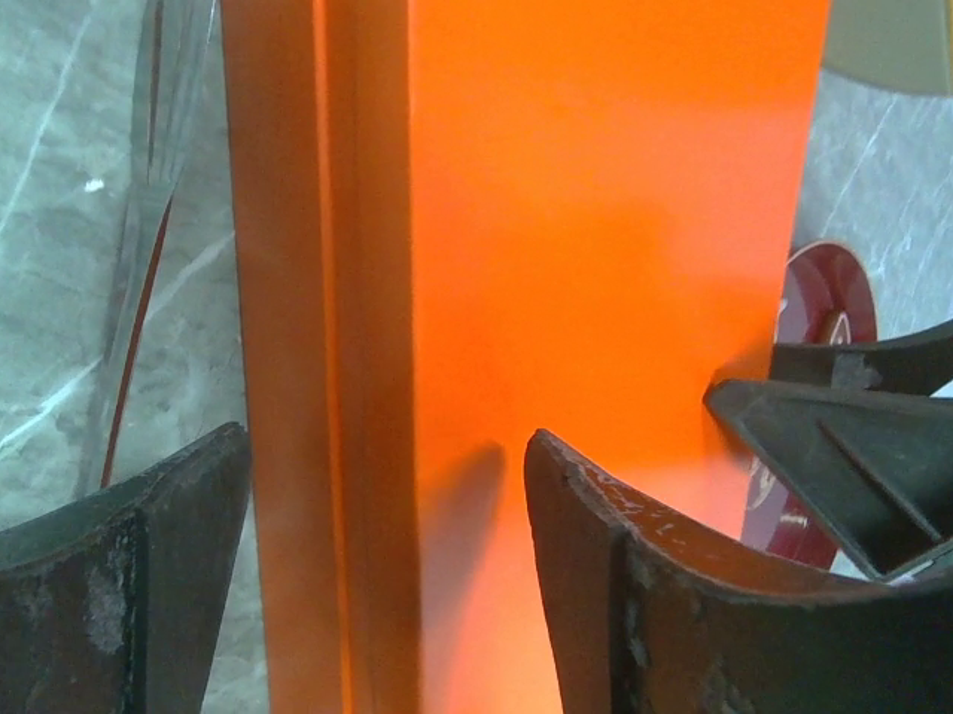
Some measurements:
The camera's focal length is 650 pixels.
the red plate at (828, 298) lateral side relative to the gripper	right
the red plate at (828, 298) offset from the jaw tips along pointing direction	247mm
